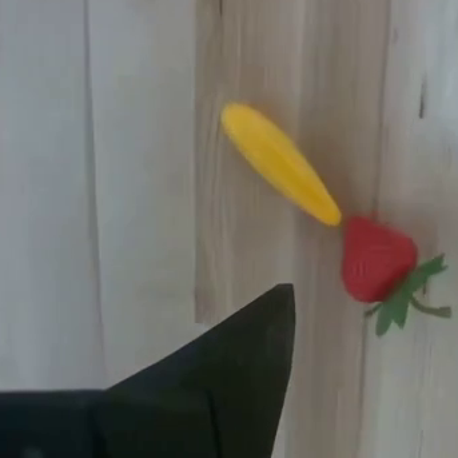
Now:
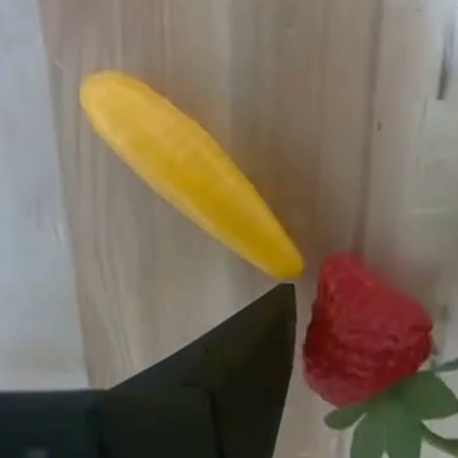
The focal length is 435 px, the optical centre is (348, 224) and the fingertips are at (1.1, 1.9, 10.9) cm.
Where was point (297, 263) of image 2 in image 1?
[338, 217]
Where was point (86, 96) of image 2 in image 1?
[225, 116]
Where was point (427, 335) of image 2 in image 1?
[416, 257]
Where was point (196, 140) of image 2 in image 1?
[285, 142]
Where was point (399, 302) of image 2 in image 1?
[399, 240]
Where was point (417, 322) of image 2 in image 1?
[410, 250]
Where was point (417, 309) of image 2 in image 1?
[409, 242]
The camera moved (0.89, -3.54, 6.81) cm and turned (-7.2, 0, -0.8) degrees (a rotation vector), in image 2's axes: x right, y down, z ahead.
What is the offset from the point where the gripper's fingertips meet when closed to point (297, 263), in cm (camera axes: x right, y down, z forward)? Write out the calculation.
Match in image 1: (338, 217)
Lens distortion: small
Corrected for the turn = (338, 217) rotated by (7.2, 0, 0.8) degrees = (338, 162)
Disparity in y = 162 - 263 = -101 px
Pixels from centre = 162 - 224 = -62 px
Depth = (focal length · move down - pixels from centre · move ahead) / disparity = (435 · (-3.54) - (-62) · 6.81) / (-101) = (-1539.9 - (-422.22)) / (-101) = -1117.68 / (-101) = 11.1 cm
Right of the camera = (x - centre x) · depth / focal length = (297 - 348) · 11.1 / 435 = -1.3 cm
Down from the camera = (y - centre y) · depth / focal length = (263 - 224) · 11.1 / 435 = 1.0 cm
From the fingertips = (right, down, depth) - fingertips = (-1.3, 1.0, 11.1) - (1.1, 1.9, 10.9) = (-2.4, -0.9, 0.2) cm
Between the fingers? maybe
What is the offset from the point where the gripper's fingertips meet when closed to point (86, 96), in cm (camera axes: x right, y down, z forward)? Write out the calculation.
Match in image 1: (225, 116)
Lens distortion: small
Corrected for the turn = (225, 116) rotated by (7.2, 0, 0.8) degrees = (222, 54)
Disparity in x = 222 - 86 = 136 px
Pixels from centre = 222 - 348 = -126 px
Depth = (focal length · move right - pixels from centre · move ahead) / disparity = (435 · 0.89 - (-126) · 6.81) / 136 = (387.15 - (-858.06)) / 136 = 1245.21 / 136 = 9.2 cm
Right of the camera = (x - centre x) · depth / focal length = (86 - 348) · 9.2 / 435 = -5.5 cm
Down from the camera = (y - centre y) · depth / focal length = (96 - 224) · 9.2 / 435 = -2.7 cm
From the fingertips = (right, down, depth) - fingertips = (-5.5, -2.7, 9.2) - (1.1, 1.9, 10.9) = (-6.6, -4.6, -1.7) cm
Between the fingers? no
